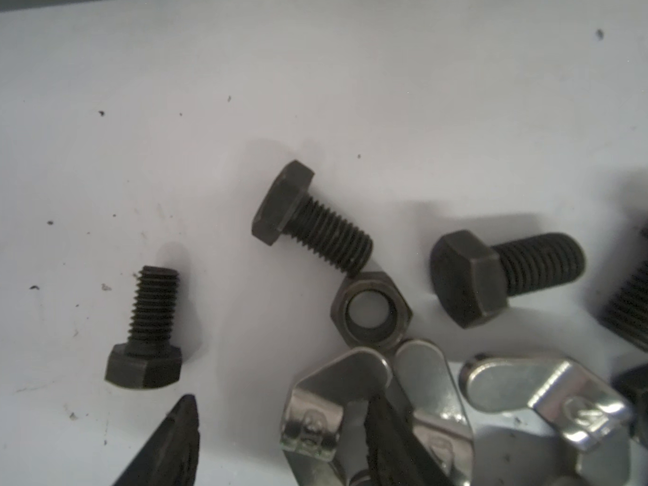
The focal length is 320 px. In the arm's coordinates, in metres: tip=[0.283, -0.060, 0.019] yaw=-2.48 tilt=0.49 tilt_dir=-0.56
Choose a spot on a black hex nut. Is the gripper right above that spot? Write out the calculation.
Black hex nut: pixel (372, 309)
Going straight down, the gripper lands at: (280, 417)
Gap right in the picture ≈ 0.027 m
Gap up in the picture ≈ 0.028 m
Picture right, in the arm's axes = (cos(yaw), sin(yaw)) = (cos(-2.48), sin(-2.48)) = (-0.789, -0.614)
Picture up, in the arm's axes = (-sin(yaw), cos(yaw)) = (0.614, -0.789)
Move = gap right * picture right + gap up * picture up = 0.027 * (-0.789, -0.614) + 0.028 * (0.614, -0.789) = (-0.004, -0.039) m
Goal = tip + move = (0.283, -0.060) + (-0.004, -0.039) = (0.279, -0.099) m
Length of the move = sqrt((-0.004)^2 + (-0.039)^2) = 0.039 m
Lined up (within 0.02 m)? 0.039 >= 0.02, so no
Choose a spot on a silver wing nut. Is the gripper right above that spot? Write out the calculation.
Silver wing nut: pixel (320, 418)
Going straight down, the gripper lands at: (280, 417)
Gap right in the picture ≈ 0.011 m
Gap up in the picture ≈ 0.001 m
Picture right, in the arm's axes = (cos(yaw), sin(yaw)) = (cos(-2.48), sin(-2.48)) = (-0.789, -0.614)
Picture up, in the arm's axes = (-sin(yaw), cos(yaw)) = (0.614, -0.789)
Move = gap right * picture right + gap up * picture up = 0.011 * (-0.789, -0.614) + 0.001 * (0.614, -0.789) = (-0.008, -0.008) m
Goal = tip + move = (0.283, -0.060) + (-0.008, -0.008) = (0.275, -0.068) m
Length of the move = sqrt((-0.008)^2 + (-0.008)^2) = 0.011 m
Lined up (within 0.02 m)? 0.011 < 0.02, so yes
